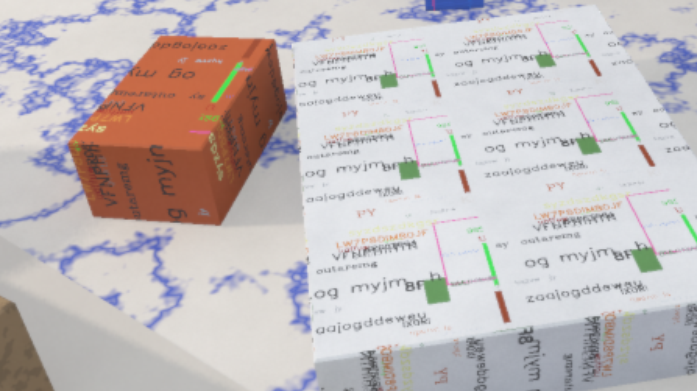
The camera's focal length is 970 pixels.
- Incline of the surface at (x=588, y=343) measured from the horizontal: 90 degrees
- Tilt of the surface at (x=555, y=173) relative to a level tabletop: 0 degrees
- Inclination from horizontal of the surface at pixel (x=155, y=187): 90 degrees
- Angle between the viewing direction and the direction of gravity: 54 degrees
